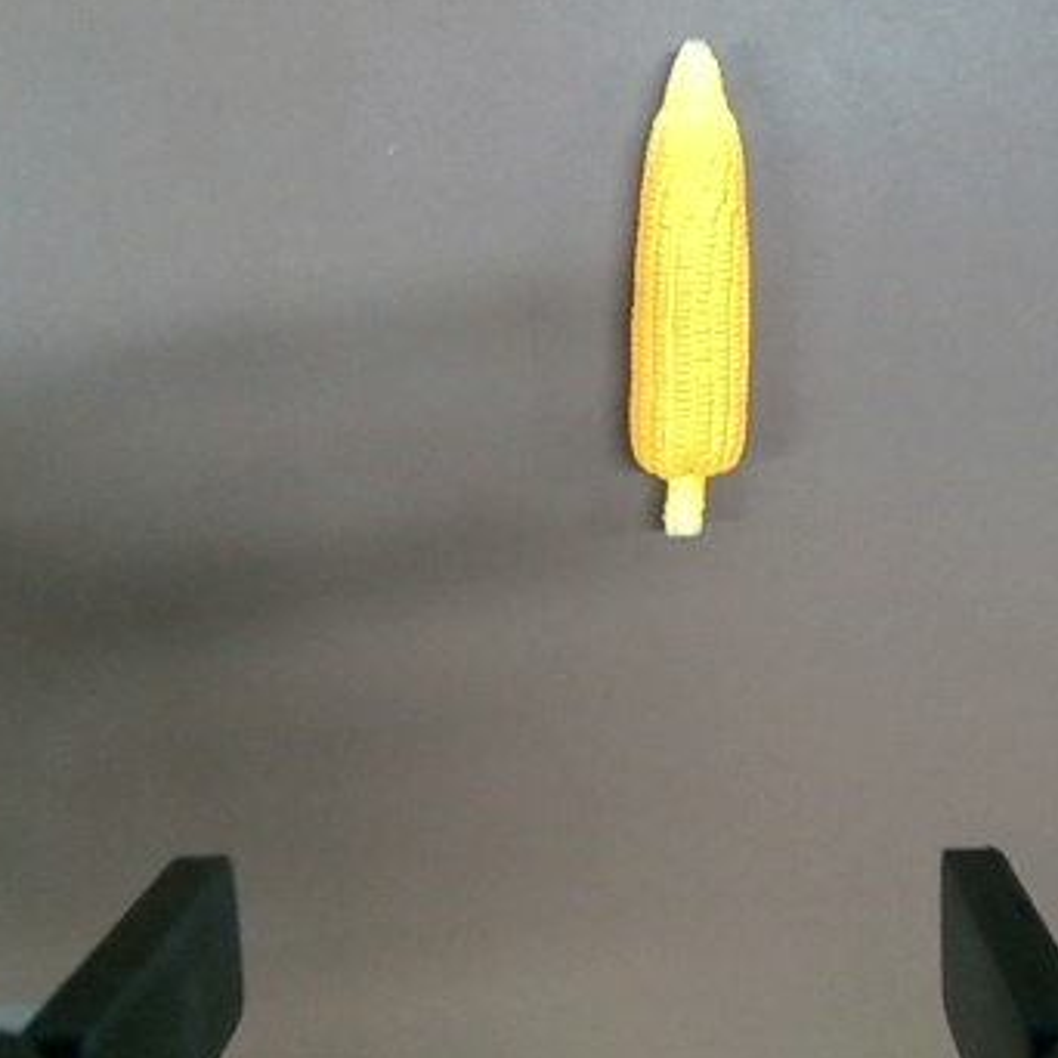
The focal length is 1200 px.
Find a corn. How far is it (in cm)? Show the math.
Pixel: (688, 279)
Edge pixels: (684, 534), (699, 42)
Size in pixels = sqrt((699 - 684)^2 + (534 - 42)^2) = 492 px
True size: about 20.9 cm
Depth = focal length * true size / size in pixels = 1200 * 20.9 / 492 = 51.0 cm
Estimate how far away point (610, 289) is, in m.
0.53
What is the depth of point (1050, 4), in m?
0.50
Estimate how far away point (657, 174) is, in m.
0.49
